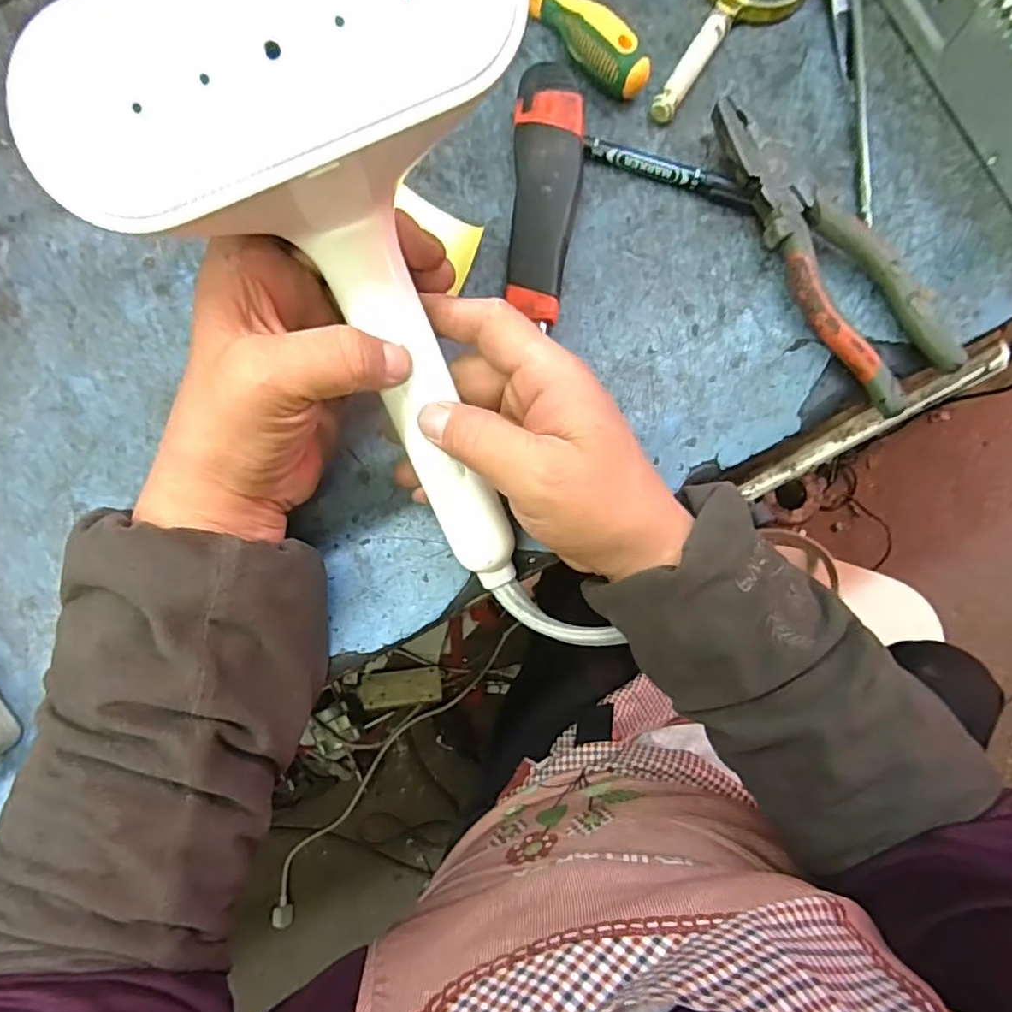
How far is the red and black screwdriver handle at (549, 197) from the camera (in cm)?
34.3
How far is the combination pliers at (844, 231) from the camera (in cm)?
34.1
